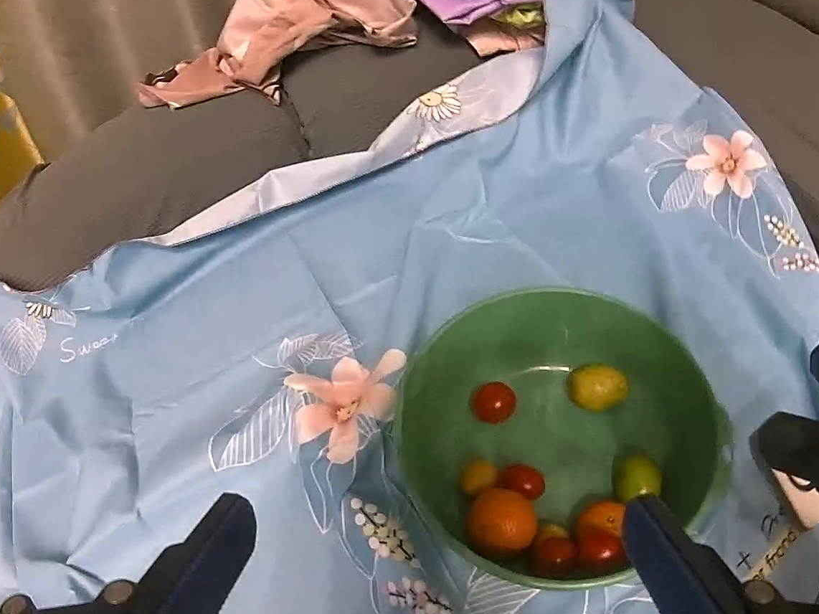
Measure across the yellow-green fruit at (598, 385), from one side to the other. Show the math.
Physical span ≈ 3.7 cm
Opposite edges: (598, 364), (598, 412)
Apparent span = 412 − 364 = 48 px
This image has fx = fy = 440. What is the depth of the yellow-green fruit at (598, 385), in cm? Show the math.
Depth = focal length × physical span ÷ apparent span = 440 × 3.7 ÷ 48 = 33.9 cm
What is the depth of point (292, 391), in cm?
32.9
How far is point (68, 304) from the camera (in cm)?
36.1
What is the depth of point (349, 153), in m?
0.472
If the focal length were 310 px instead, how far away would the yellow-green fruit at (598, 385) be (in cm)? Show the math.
Depth = focal length × physical span ÷ apparent span = 310 × 3.7 ÷ 48 = 23.9 cm
